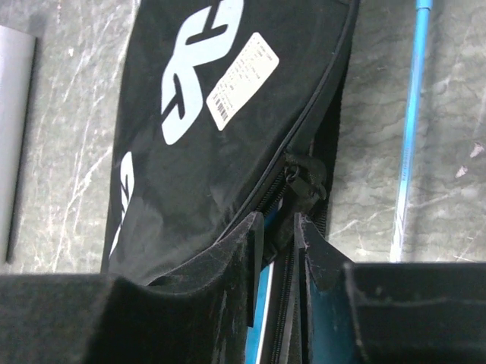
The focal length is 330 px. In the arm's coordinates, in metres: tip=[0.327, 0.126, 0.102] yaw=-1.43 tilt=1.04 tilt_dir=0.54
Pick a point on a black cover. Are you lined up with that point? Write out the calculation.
Black cover: at (187, 180)
Spot straight below the gripper: (358, 213)
Error right in the image ~ -0.097 m
Error up in the image ~ 0.023 m
Image right, in the arm's axes = (cos(yaw), sin(yaw)) = (cos(-1.43), sin(-1.43)) = (0.140, -0.990)
Image up, in the arm's axes = (-sin(yaw), cos(yaw)) = (0.990, 0.140)
Move = error right * image right + error up * image up = -0.097 * (0.140, -0.990) + 0.023 * (0.990, 0.140) = (0.009, 0.099) m
Goal = tip + move = (0.327, 0.126) + (0.009, 0.099) = (0.336, 0.225) m
Length of the move = sqrt(0.009**2 + 0.099**2) = 0.099 m
Lined up (within 0.02 m)? 0.099 >= 0.02, so no
